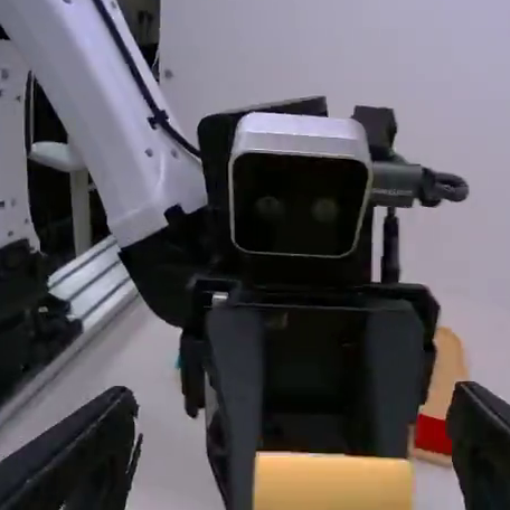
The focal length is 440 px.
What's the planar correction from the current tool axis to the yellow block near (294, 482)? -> 0 mm left, 5 mm down
